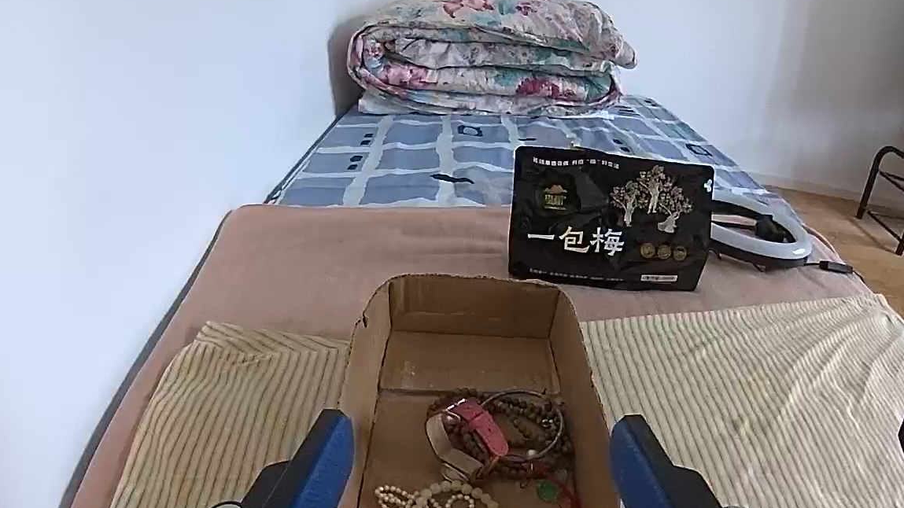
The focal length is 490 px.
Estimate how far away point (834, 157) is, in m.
1.74
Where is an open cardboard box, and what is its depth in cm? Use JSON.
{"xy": [579, 351], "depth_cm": 37.8}
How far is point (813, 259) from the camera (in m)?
0.64
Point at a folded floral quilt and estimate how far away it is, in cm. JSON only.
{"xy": [488, 52], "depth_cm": 111.6}
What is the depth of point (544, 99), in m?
1.19
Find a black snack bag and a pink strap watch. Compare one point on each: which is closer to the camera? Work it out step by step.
Black snack bag: at (610, 229), depth ≈ 53.0 cm
Pink strap watch: at (492, 433), depth ≈ 31.0 cm
Comparison: 31.0 < 53.0
Answer: pink strap watch
